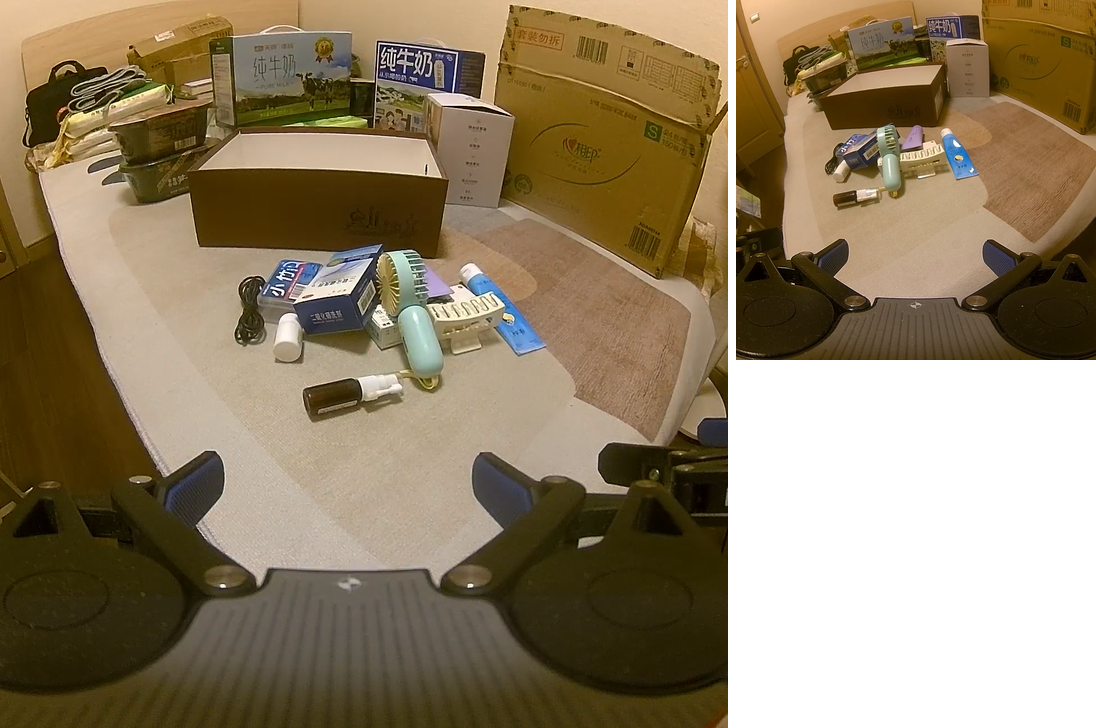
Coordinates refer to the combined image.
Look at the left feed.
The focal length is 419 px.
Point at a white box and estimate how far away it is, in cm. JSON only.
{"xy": [472, 148], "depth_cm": 62.2}
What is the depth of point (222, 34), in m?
1.252
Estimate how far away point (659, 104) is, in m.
0.414
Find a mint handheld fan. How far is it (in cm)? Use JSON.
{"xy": [413, 317], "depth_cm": 38.1}
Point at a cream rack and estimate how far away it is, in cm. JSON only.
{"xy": [466, 320], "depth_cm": 40.0}
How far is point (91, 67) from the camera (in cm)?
111.1
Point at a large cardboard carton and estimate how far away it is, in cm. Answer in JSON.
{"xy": [606, 146], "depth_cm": 52.4}
